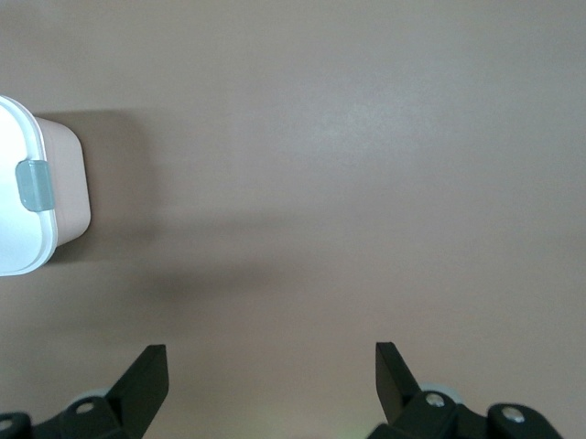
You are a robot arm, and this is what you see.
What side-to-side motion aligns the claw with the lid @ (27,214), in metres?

Approximately 0.332m to the left.

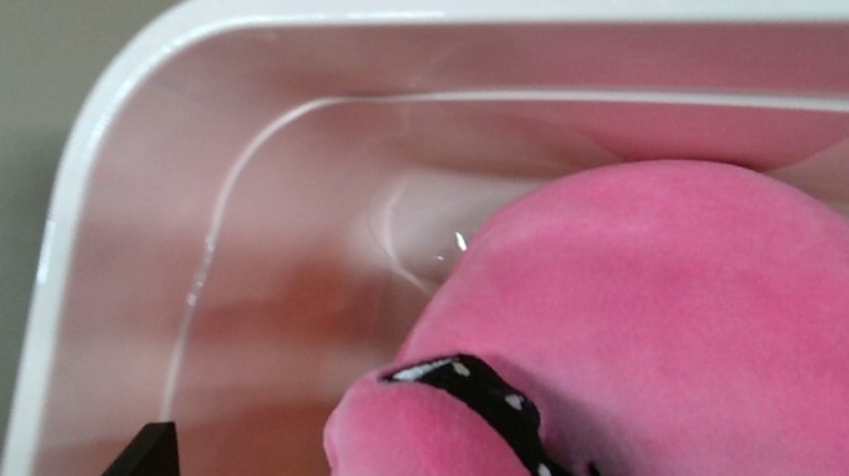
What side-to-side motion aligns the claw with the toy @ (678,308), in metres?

Approximately 0.076m to the right.

